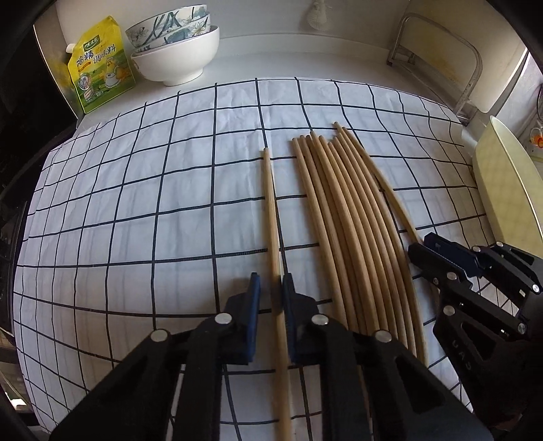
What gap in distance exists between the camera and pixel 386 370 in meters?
0.05

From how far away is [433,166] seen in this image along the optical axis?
0.568ft

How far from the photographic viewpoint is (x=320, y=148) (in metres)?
0.17

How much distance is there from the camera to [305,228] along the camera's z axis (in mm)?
143

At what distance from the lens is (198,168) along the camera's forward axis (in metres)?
0.16

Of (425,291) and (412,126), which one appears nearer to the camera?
(425,291)

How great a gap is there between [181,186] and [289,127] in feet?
0.38

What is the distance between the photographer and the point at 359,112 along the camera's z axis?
199 millimetres

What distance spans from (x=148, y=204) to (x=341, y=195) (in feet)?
0.50

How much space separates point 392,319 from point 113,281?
0.669ft

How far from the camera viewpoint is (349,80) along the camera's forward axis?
0.25m

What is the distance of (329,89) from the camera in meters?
0.19

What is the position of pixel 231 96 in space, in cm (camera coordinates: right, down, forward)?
(-4.3, -14.4, 19.3)

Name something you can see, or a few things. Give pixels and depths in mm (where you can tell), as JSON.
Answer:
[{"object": "metal rack", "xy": [480, 63]}, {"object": "single chopstick", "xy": [272, 217], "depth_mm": 143}, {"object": "checked cloth", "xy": [136, 210], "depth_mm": 147}, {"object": "yellow seasoning pouch", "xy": [98, 64]}]

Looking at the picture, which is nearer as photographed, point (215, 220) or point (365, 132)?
point (215, 220)

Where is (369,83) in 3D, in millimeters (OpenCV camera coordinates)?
(162, -235, 250)

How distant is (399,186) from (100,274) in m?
0.27

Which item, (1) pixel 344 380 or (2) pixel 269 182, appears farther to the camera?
(2) pixel 269 182
